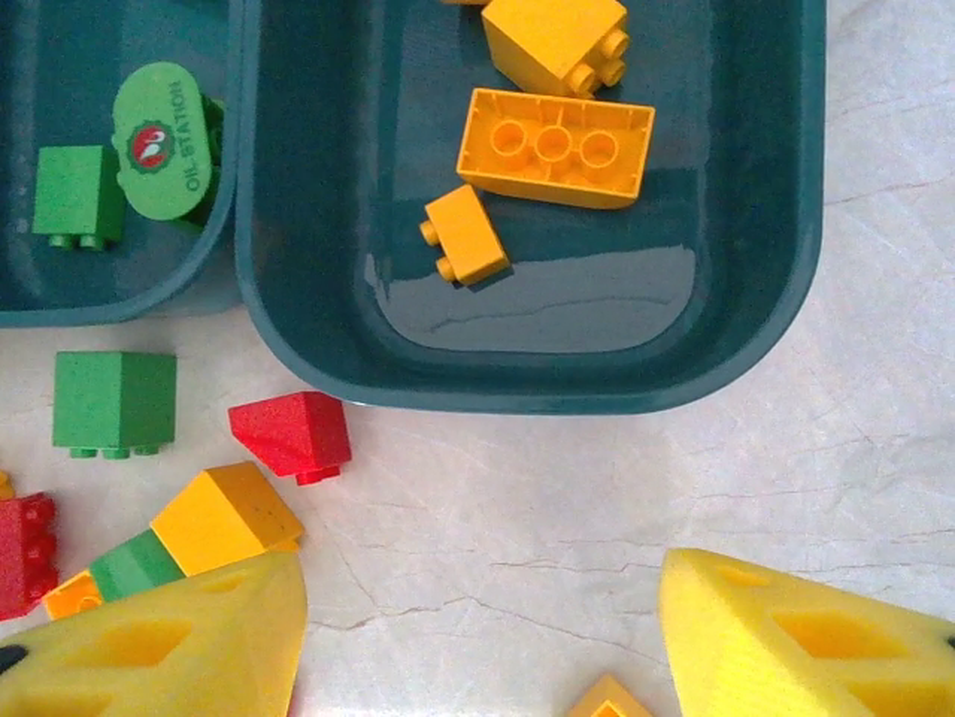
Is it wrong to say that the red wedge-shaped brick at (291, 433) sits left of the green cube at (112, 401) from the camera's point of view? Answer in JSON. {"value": "yes"}
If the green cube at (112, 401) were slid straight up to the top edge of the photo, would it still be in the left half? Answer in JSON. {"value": "yes"}
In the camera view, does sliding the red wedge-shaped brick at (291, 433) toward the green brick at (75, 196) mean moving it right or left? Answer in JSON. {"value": "left"}
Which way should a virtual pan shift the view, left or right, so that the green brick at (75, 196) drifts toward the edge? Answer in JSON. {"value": "right"}
